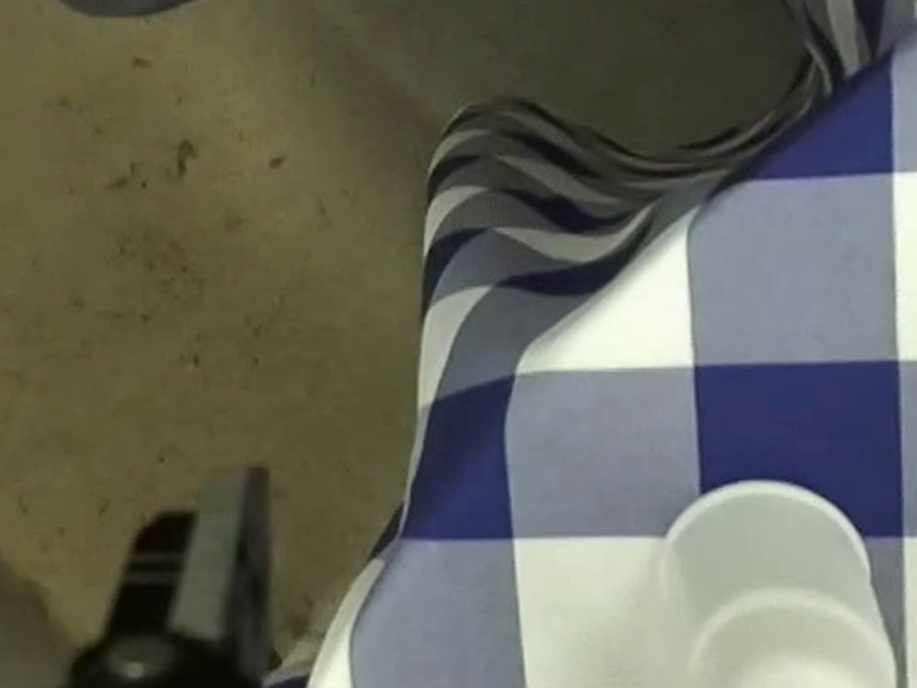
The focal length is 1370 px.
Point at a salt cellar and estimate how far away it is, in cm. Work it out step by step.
Location: (790, 683)
Edge pixels: (667, 671), (878, 612)
Size in the image = √((878 - 667)² + (671 - 612)²) = 219 px
True size ≈ 4.4 cm
Depth = focal length · true size / size in the image = 1370 · 4.4 / 219 = 27.5 cm
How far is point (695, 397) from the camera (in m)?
0.314
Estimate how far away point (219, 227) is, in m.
1.362
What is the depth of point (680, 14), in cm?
123.6
